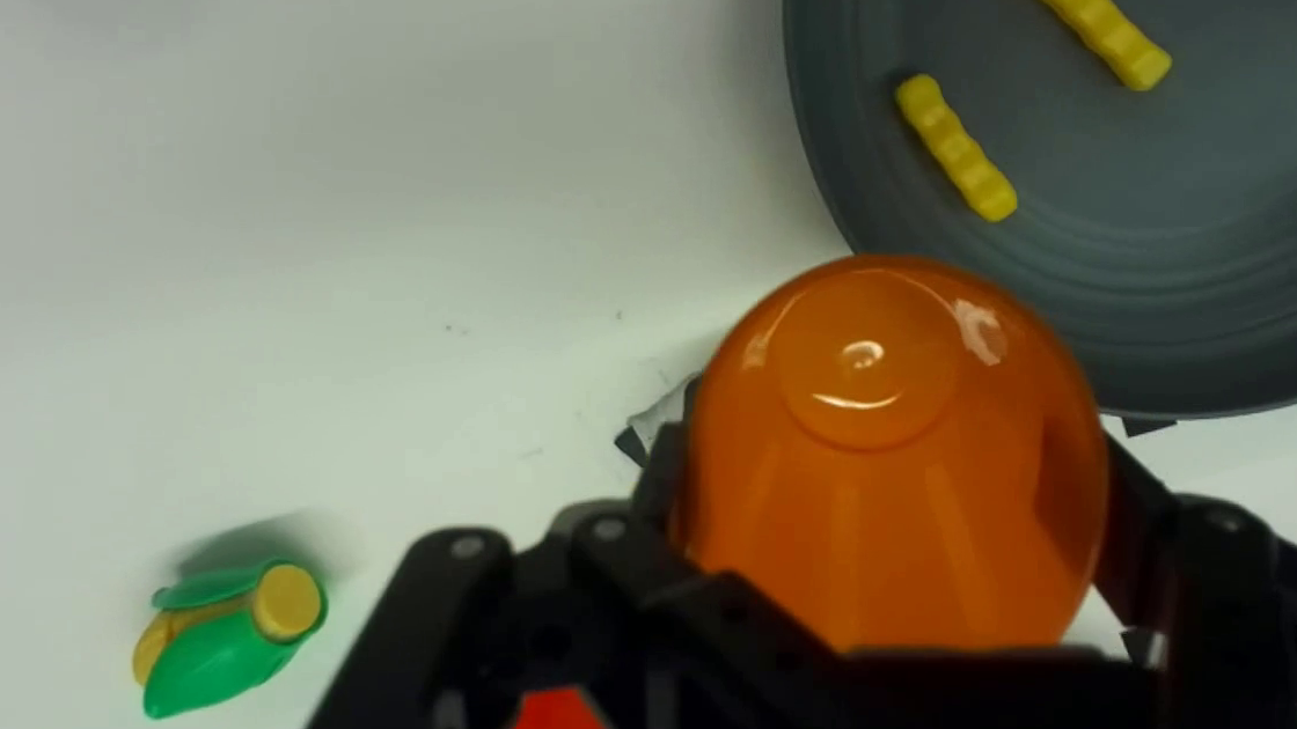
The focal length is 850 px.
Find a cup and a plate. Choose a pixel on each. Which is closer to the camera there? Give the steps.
Cup: at (886, 486), depth ≈ 15.3 cm
Plate: at (1259, 207), depth ≈ 28.1 cm
Compare the depths: 15.3 < 28.1
Answer: cup
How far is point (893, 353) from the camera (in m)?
0.151
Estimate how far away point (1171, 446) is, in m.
0.316
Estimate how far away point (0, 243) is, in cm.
29.3
